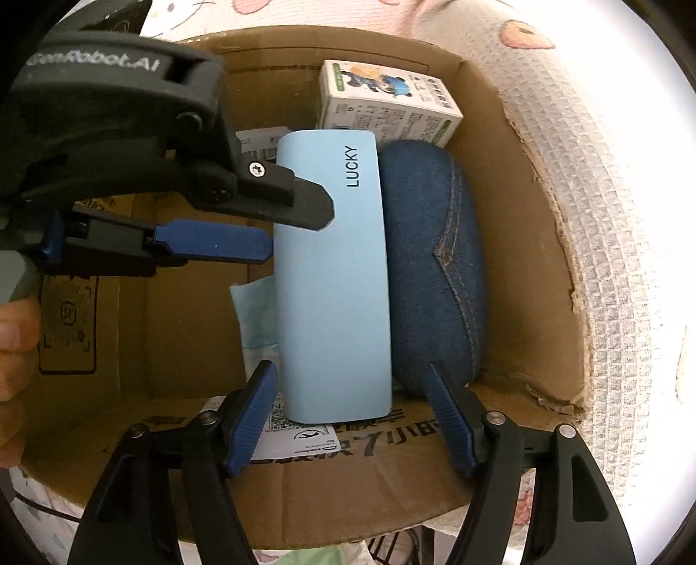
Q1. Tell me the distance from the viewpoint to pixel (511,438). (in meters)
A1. 0.060 meters

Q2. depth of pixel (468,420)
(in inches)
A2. 2.8 inches

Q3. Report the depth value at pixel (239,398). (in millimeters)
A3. 86 millimeters

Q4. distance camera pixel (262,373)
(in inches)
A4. 4.0 inches

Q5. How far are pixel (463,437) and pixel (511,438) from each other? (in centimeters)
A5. 1.6 centimeters

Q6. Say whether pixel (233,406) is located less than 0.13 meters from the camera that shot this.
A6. yes

